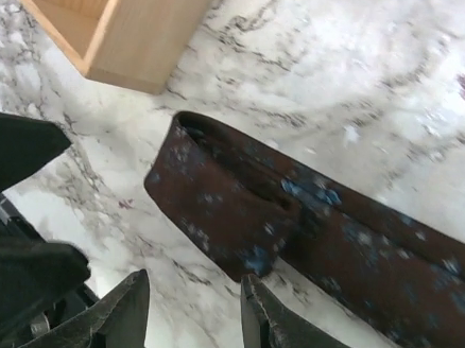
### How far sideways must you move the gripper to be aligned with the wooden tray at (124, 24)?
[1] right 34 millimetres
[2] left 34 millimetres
[2] left 34 millimetres

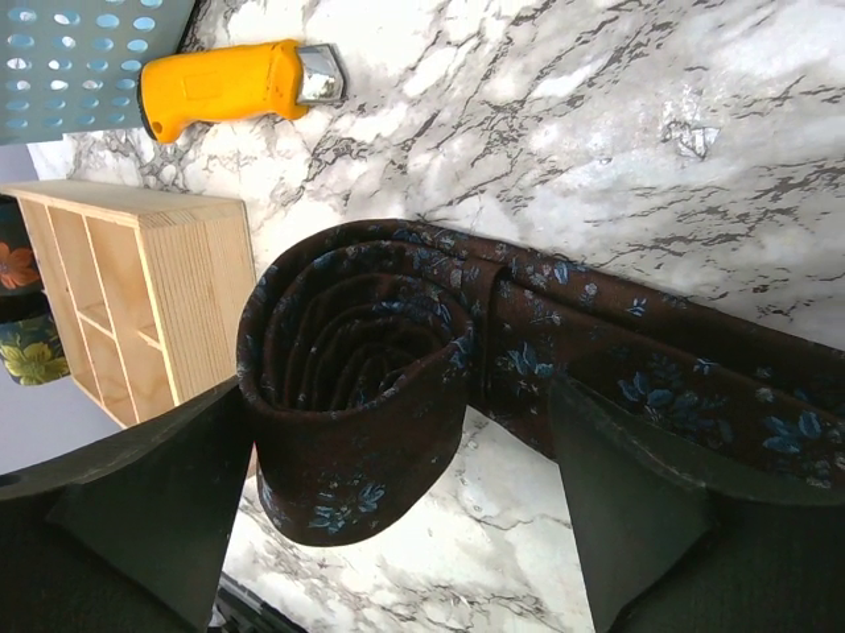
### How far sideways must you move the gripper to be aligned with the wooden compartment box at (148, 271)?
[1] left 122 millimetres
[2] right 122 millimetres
[1] left 122 millimetres

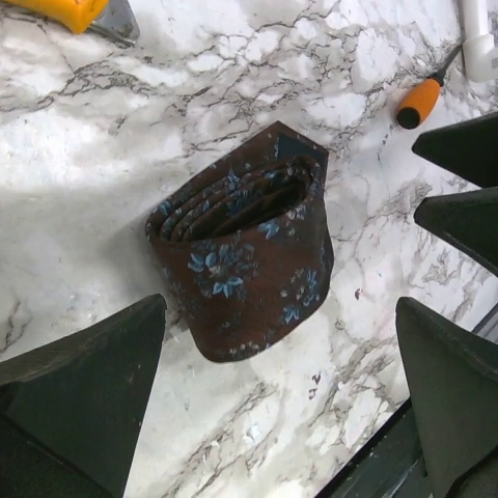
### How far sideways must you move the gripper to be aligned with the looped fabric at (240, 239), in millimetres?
left 17 millimetres

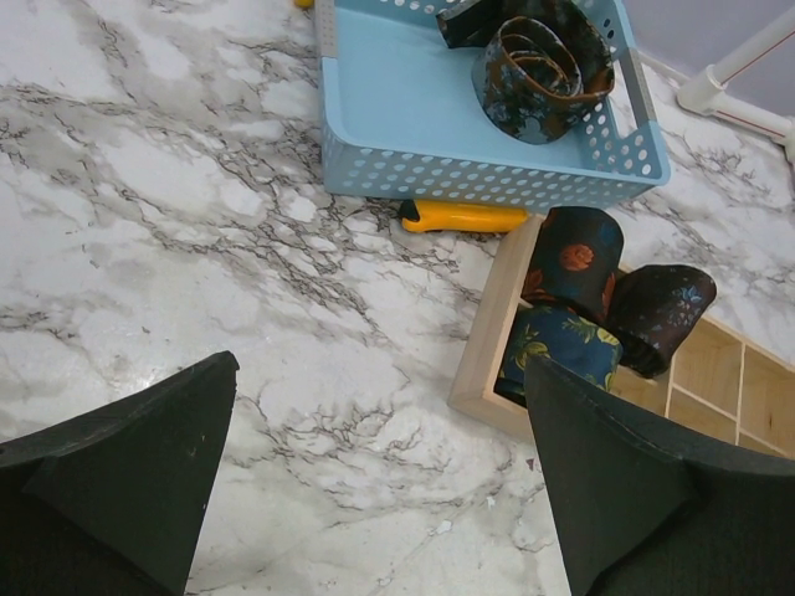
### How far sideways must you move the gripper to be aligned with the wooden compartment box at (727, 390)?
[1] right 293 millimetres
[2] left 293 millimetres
[1] right 293 millimetres

